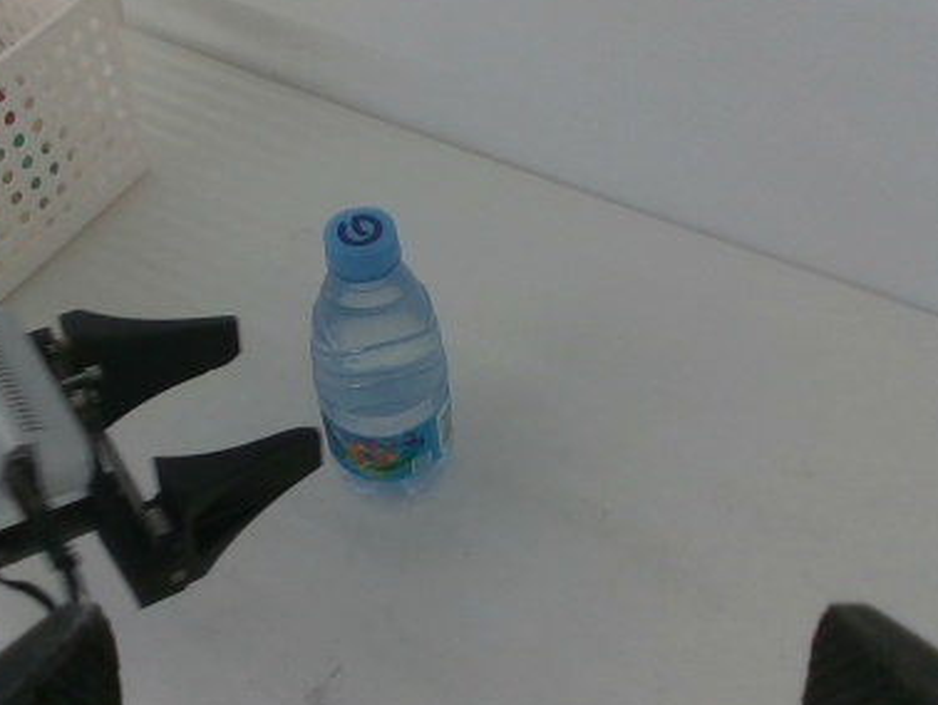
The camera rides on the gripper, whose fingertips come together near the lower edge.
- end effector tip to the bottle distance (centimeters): 39
